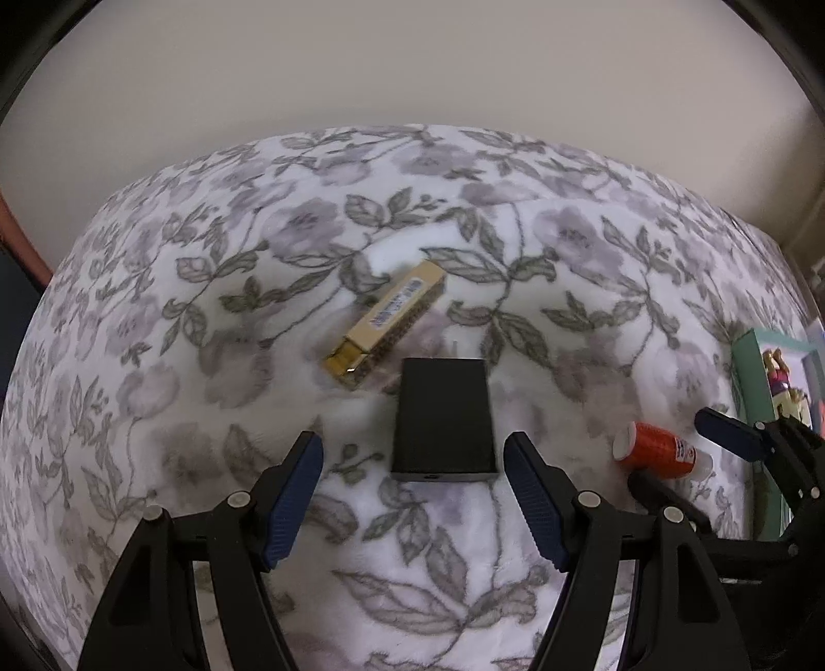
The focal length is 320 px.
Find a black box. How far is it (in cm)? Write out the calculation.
Location: (442, 420)
Opposite edges: (444, 480), (445, 358)
Apparent span = √((445 - 444)² + (480 - 358)²) = 122 px
Physical span ≈ 5.1 cm
Depth = focal length × physical span / apparent span = 320 × 5.1 / 122 = 13.4 cm
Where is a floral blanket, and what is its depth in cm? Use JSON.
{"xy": [603, 289], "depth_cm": 18.6}
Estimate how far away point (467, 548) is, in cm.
12.4
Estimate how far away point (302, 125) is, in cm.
31.0
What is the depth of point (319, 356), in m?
0.169
